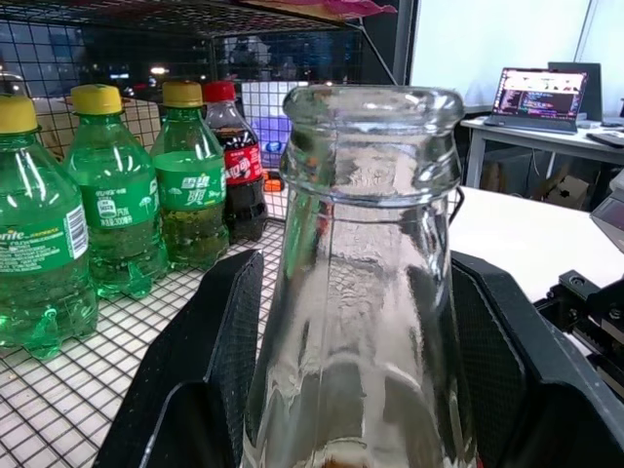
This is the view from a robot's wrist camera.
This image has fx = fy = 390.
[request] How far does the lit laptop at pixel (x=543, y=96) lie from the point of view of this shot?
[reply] About 1357 mm.
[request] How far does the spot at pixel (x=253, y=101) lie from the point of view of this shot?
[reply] About 670 mm.
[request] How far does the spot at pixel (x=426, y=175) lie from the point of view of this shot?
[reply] About 73 mm.
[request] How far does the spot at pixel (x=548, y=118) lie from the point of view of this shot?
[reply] About 1359 mm.
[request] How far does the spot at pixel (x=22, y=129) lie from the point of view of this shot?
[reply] About 210 mm.
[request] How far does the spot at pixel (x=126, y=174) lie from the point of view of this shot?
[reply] About 277 mm.
